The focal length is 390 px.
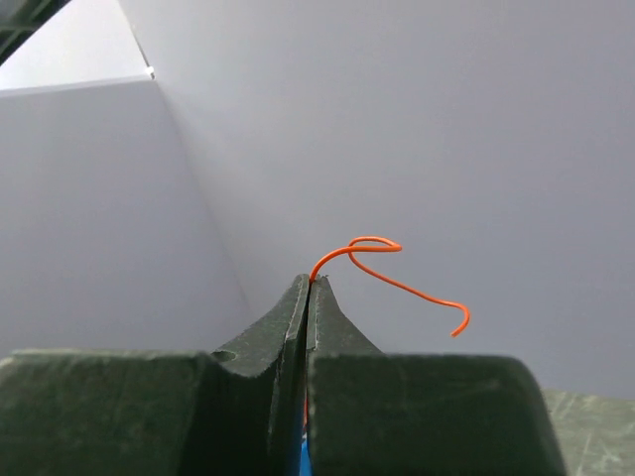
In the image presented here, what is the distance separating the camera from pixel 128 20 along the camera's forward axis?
42.16 inches

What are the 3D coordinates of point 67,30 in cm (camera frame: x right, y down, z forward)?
(-83.6, -66.9, 125.3)

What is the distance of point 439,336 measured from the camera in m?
0.903

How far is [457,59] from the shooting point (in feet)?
2.202

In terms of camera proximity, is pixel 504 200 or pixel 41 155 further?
pixel 41 155

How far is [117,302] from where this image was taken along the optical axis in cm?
93.5

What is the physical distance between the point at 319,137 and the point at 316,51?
0.583 ft

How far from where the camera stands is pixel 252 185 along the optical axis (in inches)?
41.26

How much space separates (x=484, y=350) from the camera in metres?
0.854

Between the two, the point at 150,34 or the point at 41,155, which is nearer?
the point at 41,155

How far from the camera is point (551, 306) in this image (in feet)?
2.430

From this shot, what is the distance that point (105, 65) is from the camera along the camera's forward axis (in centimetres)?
119.4

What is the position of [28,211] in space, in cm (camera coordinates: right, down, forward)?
(-63.0, -5.2, 81.8)

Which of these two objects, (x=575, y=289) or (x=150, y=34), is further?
(x=150, y=34)

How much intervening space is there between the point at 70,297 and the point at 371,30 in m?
0.846

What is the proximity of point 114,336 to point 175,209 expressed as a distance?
0.365 metres

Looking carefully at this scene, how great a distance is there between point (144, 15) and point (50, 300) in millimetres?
765
